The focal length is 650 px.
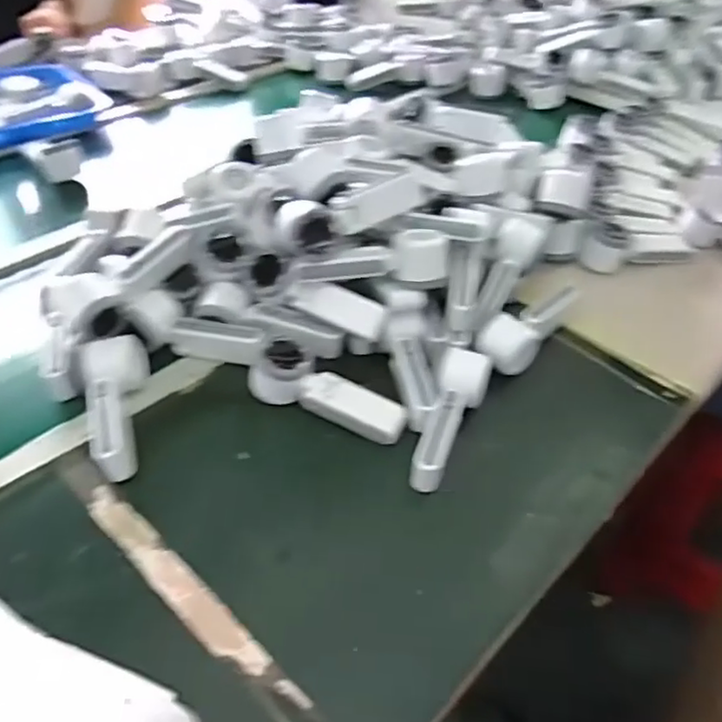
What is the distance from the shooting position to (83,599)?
51.1 centimetres

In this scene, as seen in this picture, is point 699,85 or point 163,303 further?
point 699,85

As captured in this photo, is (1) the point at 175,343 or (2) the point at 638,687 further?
(2) the point at 638,687

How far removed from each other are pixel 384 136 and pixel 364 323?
34.2cm

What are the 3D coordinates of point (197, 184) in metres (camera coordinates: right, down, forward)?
(-0.190, -0.205, 0.756)

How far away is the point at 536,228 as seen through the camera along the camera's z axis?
0.789 m

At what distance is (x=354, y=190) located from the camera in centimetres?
72.0

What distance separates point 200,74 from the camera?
1.351 metres

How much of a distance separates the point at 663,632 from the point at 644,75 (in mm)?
1078

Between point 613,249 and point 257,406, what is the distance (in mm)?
537

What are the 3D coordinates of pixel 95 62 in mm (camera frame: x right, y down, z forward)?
(-557, -626, 1362)

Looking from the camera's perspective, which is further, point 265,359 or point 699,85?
point 699,85

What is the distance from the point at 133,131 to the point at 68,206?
278 mm

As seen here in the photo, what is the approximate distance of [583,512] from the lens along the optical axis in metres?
0.606

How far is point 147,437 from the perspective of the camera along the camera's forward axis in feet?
2.126

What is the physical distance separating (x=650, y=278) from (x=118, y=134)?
1002 mm

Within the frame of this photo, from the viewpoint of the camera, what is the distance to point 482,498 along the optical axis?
23.98 inches

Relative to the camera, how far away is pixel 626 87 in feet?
4.015

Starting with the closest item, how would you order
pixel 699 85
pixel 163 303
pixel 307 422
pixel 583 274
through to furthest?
1. pixel 307 422
2. pixel 163 303
3. pixel 583 274
4. pixel 699 85

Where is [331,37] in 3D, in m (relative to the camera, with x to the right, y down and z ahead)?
(-0.065, -0.721, 1.452)

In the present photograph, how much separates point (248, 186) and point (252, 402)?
0.858ft

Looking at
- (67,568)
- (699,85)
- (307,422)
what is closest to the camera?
(67,568)

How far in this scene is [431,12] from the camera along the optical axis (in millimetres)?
1676
